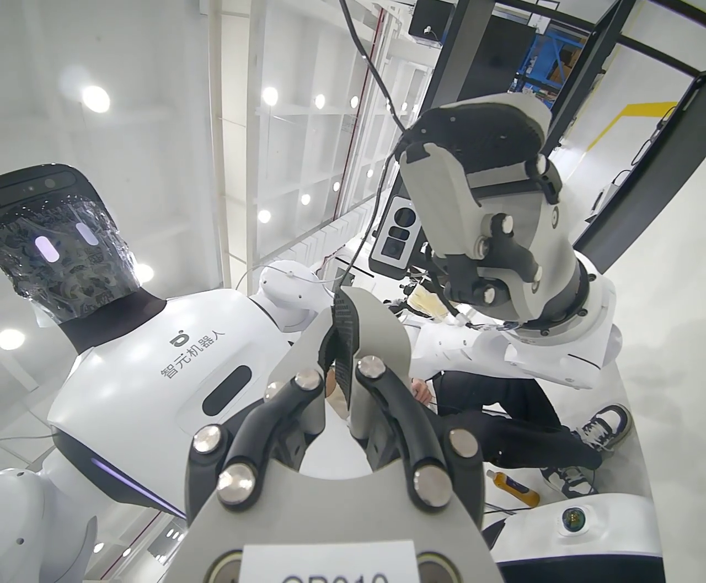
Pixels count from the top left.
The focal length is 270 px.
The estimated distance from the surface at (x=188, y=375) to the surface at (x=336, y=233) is 4.71 m.
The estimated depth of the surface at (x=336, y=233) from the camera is 4.88 m.
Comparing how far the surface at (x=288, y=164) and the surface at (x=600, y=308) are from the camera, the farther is the surface at (x=288, y=164).
